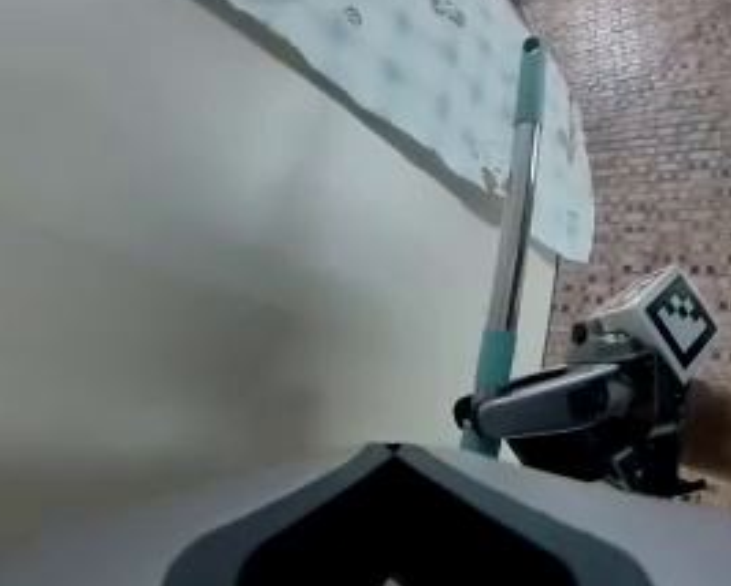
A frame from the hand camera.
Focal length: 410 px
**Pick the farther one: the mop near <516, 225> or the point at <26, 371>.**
The mop near <516, 225>

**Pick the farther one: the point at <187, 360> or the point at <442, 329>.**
The point at <442, 329>

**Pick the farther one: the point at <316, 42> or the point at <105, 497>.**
The point at <316, 42>

